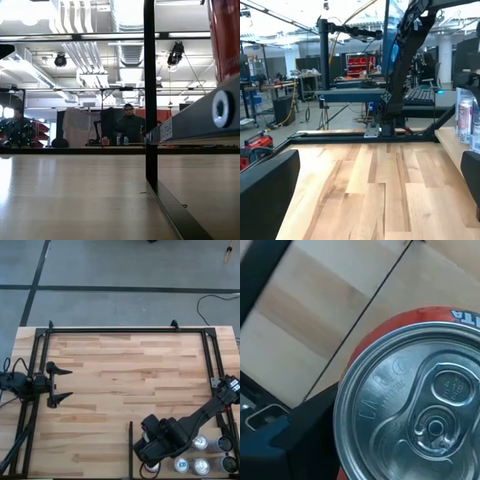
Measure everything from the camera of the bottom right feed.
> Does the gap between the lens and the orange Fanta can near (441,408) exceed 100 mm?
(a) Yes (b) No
b
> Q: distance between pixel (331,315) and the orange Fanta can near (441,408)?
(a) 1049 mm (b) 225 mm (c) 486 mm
b
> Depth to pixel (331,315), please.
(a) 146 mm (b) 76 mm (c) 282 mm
c
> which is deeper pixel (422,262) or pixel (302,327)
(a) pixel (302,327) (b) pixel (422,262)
a
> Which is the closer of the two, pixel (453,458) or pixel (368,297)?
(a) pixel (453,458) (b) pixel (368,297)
a
